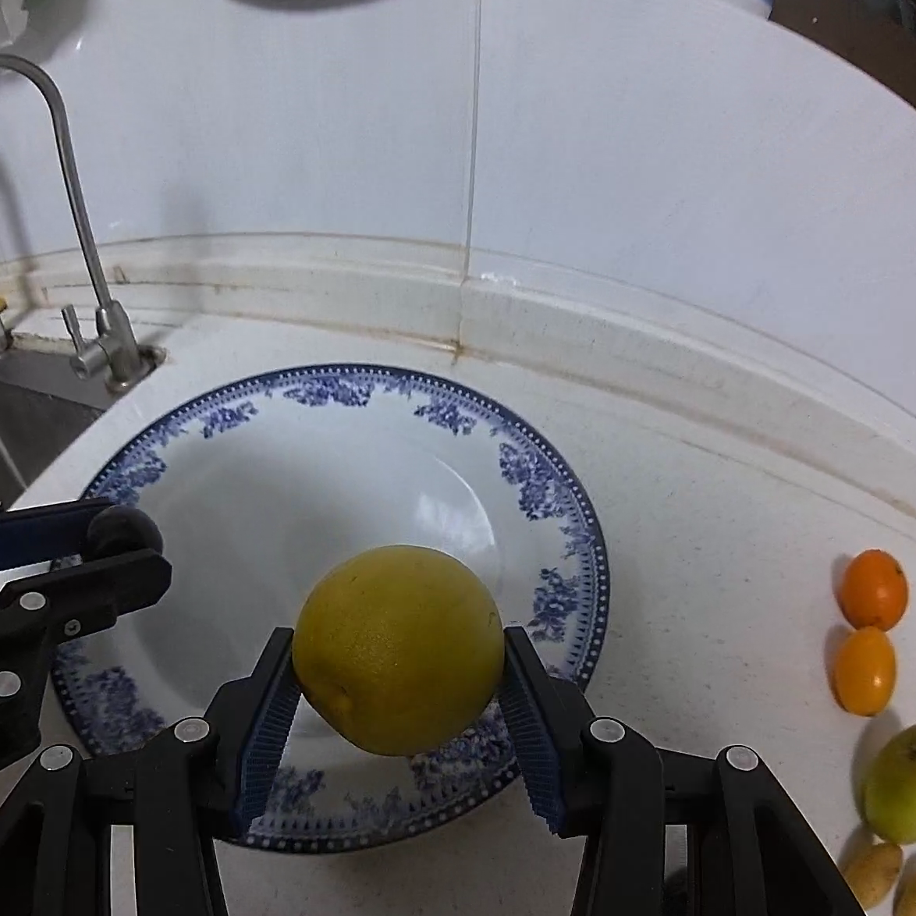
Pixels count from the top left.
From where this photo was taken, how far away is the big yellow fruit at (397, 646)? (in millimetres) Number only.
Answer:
93
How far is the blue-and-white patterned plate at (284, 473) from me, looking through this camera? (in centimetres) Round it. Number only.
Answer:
20
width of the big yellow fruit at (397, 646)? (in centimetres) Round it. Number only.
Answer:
5
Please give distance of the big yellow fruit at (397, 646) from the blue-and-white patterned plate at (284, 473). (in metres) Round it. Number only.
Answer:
0.13
